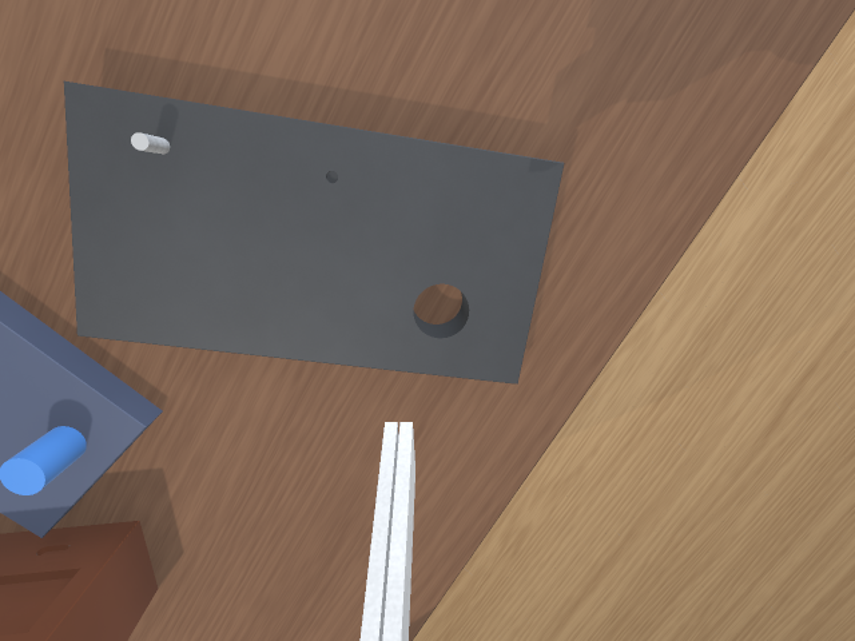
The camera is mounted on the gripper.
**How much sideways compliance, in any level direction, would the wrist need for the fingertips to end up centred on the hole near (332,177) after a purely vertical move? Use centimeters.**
7

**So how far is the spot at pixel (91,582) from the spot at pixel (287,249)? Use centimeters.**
20

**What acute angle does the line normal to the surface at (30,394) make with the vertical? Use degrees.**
0

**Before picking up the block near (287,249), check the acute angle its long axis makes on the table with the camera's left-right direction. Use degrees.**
8

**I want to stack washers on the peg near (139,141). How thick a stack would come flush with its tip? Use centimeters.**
2

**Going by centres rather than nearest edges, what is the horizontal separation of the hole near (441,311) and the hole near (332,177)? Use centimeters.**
8

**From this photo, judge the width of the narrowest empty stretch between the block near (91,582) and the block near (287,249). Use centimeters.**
12

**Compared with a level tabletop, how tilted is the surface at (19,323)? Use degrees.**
90

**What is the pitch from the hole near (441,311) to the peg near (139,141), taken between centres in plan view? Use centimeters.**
14

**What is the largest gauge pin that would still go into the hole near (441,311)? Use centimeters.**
3

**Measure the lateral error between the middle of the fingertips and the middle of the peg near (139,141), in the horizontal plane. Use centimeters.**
13

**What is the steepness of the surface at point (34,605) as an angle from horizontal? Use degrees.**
90

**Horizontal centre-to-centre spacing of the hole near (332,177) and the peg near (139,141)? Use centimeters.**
7

